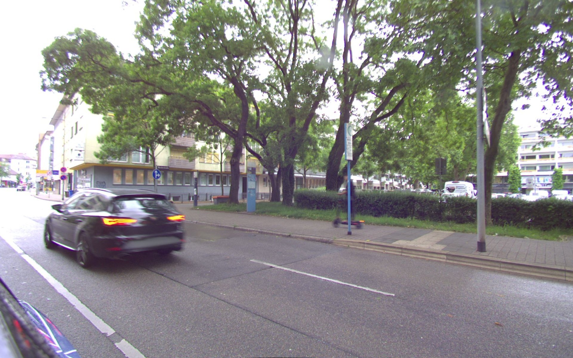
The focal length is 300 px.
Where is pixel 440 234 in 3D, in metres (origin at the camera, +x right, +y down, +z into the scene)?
(4.79, 1.66, 9.01)

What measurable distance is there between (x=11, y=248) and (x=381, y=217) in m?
12.3

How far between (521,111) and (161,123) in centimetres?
2480

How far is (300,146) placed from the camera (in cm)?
1819

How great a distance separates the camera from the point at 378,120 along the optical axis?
19.2m

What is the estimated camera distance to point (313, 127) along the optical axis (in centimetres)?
2393

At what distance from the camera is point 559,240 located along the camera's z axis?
808 centimetres

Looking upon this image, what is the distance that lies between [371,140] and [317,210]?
8.12m

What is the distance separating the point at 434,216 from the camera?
1290 cm

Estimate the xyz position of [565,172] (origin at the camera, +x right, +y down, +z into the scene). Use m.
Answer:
(71.54, -1.28, 75.11)

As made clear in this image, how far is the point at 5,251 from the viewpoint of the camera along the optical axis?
6.75m

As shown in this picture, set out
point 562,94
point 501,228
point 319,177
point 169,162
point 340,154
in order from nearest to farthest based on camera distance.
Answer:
point 501,228
point 562,94
point 340,154
point 169,162
point 319,177

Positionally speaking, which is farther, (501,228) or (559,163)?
(559,163)

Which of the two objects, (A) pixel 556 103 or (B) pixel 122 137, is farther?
(B) pixel 122 137

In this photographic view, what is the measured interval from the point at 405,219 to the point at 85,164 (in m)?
31.1

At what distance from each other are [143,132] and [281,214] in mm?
15387

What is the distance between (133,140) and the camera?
25.5m

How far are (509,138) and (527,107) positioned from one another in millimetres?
39074

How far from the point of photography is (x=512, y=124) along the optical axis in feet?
154

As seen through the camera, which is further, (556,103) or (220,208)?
(220,208)

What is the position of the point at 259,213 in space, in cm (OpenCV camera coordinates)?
(-119, 181, 1570)

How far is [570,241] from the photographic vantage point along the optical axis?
7951 mm

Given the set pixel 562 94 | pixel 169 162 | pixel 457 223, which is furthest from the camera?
pixel 169 162
